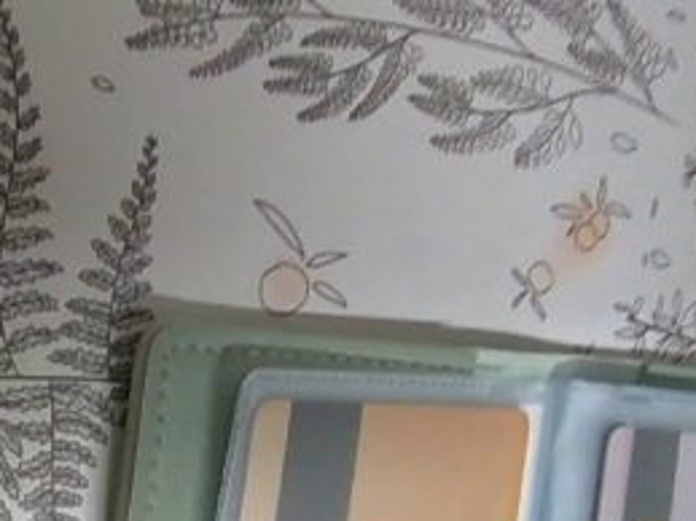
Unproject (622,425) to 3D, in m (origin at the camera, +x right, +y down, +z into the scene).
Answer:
(0.045, 0.027, 0.187)

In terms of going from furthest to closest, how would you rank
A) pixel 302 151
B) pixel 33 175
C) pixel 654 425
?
pixel 654 425 → pixel 302 151 → pixel 33 175

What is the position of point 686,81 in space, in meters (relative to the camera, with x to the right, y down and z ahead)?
(0.062, -0.034, 0.207)

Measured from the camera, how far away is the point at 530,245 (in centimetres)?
18.5

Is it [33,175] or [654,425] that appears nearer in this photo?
[33,175]

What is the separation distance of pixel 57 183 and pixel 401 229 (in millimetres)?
58

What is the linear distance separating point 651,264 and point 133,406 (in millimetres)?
107

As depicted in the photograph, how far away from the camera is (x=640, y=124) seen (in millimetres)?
200

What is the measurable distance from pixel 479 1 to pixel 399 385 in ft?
0.21

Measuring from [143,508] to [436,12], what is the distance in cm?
8.8

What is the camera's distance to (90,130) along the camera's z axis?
134mm

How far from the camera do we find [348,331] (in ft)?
0.54

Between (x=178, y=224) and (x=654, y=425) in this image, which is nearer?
(x=178, y=224)

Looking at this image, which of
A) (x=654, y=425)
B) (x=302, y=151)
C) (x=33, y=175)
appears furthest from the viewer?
(x=654, y=425)

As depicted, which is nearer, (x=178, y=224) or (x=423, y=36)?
(x=178, y=224)

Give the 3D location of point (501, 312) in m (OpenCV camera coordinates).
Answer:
(0.025, 0.008, 0.183)

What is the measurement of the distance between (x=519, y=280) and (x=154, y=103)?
0.245 feet

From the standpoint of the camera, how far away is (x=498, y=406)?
174 mm

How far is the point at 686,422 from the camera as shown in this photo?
0.20m

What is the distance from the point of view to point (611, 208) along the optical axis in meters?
0.20

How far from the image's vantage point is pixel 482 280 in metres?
0.18

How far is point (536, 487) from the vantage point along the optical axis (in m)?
0.18

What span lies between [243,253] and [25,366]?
0.04 meters
